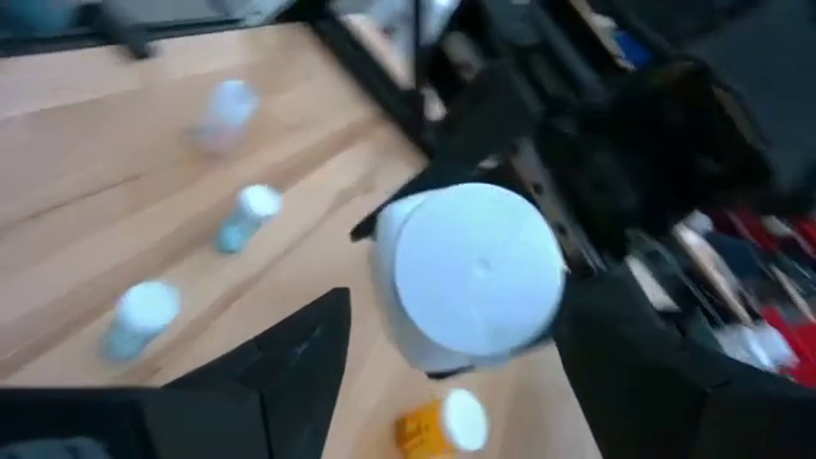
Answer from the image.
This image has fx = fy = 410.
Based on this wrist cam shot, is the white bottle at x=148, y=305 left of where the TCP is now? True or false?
True.
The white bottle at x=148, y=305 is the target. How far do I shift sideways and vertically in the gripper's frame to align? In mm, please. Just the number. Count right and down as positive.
(-145, 54)
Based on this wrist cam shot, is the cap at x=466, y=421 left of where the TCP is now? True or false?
False.
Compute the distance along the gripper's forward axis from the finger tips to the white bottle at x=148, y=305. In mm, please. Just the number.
87
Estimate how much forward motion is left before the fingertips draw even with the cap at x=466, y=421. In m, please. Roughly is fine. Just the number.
0.14
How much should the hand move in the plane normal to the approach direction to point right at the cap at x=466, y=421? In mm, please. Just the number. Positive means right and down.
(32, 187)
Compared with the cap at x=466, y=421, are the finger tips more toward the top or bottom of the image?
Top.
